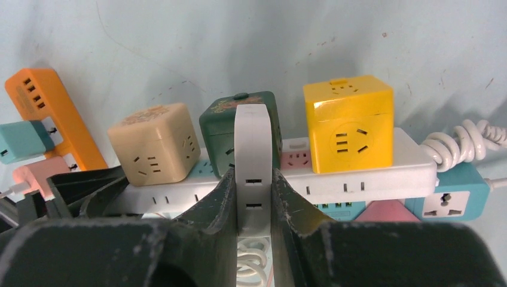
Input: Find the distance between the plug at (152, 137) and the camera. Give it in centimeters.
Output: 21.3 centimeters
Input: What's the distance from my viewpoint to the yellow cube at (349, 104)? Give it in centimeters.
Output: 17.8 centimeters
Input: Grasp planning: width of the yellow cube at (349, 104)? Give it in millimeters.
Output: 58 millimeters
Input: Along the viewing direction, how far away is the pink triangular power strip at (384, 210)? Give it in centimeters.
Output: 22.6 centimeters
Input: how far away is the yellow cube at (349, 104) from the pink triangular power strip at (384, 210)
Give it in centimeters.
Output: 11.0 centimeters
